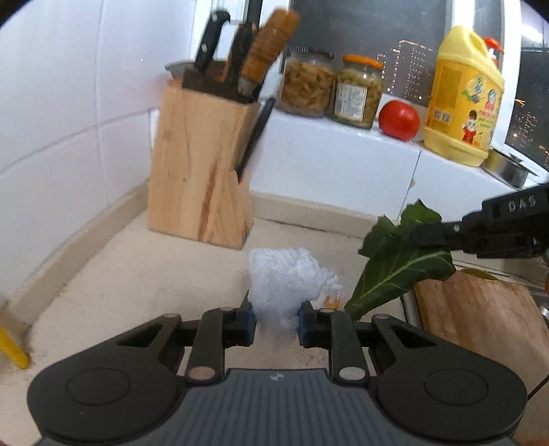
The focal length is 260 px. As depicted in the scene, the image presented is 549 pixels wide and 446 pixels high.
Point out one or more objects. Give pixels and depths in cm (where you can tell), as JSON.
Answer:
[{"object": "crumpled white tissue", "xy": [287, 280]}, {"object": "small orange scrap", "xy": [332, 304]}, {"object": "tomato", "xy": [399, 120], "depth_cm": 32.8}, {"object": "yellow detergent jug", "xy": [463, 100], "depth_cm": 25.9}, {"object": "wooden cutting board", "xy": [480, 316], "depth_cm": 25.8}, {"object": "wooden knife block", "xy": [202, 168], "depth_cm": 29.4}]

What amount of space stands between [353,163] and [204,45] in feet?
0.876

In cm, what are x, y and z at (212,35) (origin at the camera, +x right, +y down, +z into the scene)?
(-7.3, -23.3, 22.1)

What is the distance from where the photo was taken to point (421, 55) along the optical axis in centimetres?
33.6

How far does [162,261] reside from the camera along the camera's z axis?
31.8 centimetres

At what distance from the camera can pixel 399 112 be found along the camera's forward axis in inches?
12.75

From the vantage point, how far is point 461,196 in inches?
13.68

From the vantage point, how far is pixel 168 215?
342mm

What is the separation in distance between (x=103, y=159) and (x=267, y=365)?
345 mm

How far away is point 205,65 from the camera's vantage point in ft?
0.810

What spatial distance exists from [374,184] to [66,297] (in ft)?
1.533

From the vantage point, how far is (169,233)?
360 mm

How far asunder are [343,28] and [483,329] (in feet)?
1.762

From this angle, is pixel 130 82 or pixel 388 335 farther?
pixel 130 82

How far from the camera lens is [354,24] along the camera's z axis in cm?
33.5

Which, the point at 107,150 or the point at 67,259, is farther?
the point at 107,150

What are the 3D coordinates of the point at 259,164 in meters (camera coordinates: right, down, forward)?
(-0.026, -0.115, 0.394)

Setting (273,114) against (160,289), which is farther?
(273,114)
